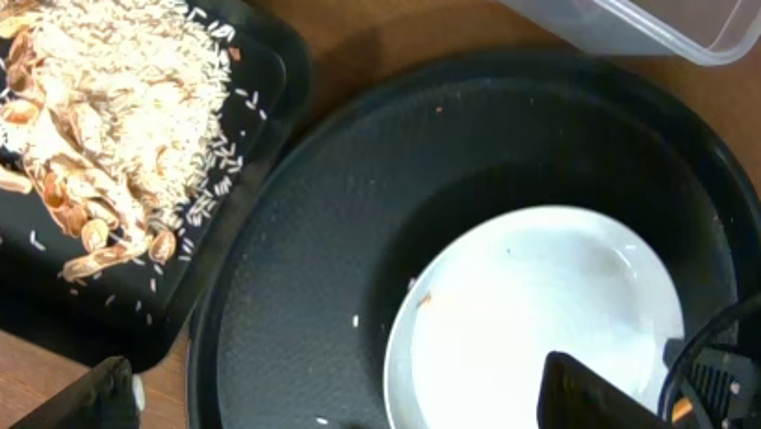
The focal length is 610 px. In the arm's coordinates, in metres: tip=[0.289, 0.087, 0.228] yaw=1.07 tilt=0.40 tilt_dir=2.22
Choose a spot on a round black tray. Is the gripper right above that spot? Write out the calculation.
Round black tray: pixel (503, 132)
Going straight down, the gripper lands at: (267, 196)
Offset right in the picture: about 0.135 m
Offset up in the picture: about 0.034 m
Picture right, in the arm's axes = (cos(yaw), sin(yaw)) = (cos(1.07), sin(1.07)) = (0.480, 0.877)
Picture up, in the arm's axes = (-sin(yaw), cos(yaw)) = (-0.877, 0.480)
Move = offset right * picture right + offset up * picture up = 0.135 * (0.480, 0.877) + 0.034 * (-0.877, 0.480) = (0.035, 0.135) m
New position = tip + move = (0.289, 0.087) + (0.035, 0.135) = (0.324, 0.222) m
Length of the move = sqrt(0.035^2 + 0.135^2) = 0.139 m
Lined up (within 0.02 m)? 0.139 >= 0.02, so no
